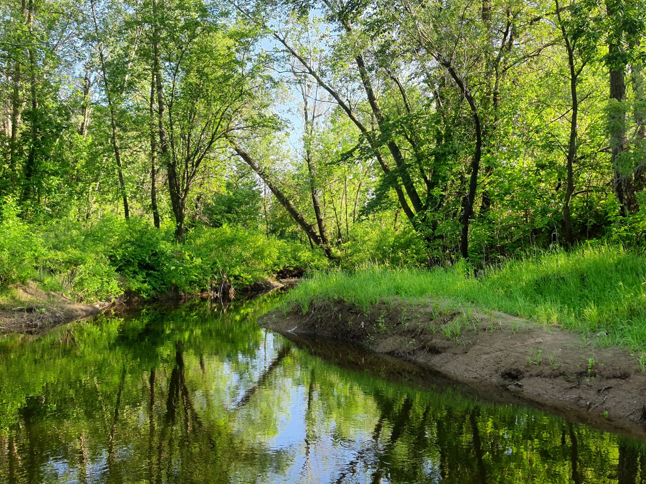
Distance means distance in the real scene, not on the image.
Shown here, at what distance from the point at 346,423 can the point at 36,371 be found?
17.8 ft

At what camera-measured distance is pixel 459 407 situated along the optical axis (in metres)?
7.00

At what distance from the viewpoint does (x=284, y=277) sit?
31.1 m

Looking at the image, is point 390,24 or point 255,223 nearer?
point 390,24

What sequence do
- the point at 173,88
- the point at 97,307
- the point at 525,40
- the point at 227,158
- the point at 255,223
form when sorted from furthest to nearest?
the point at 255,223, the point at 227,158, the point at 173,88, the point at 97,307, the point at 525,40

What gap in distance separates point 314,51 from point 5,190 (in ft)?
45.7

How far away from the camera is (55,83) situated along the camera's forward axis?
21.7 meters

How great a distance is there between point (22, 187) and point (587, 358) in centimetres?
2077

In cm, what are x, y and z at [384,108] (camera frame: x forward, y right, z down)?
(1957, 215, -478)

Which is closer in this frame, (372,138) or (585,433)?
(585,433)

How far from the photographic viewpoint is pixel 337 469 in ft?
16.7

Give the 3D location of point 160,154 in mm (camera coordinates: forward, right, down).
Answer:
(22492, -6869, -3682)

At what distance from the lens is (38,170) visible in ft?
69.9

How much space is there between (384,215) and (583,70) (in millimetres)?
10438

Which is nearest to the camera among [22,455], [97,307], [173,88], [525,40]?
[22,455]

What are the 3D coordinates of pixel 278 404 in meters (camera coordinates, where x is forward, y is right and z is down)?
(7.38, -0.61, 2.18)

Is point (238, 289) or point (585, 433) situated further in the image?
point (238, 289)

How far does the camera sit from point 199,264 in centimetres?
2076

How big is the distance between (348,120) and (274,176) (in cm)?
501

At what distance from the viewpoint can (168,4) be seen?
21.6 meters

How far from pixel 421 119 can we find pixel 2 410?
13.9 meters

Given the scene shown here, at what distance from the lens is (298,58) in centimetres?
2181

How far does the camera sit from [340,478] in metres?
4.85
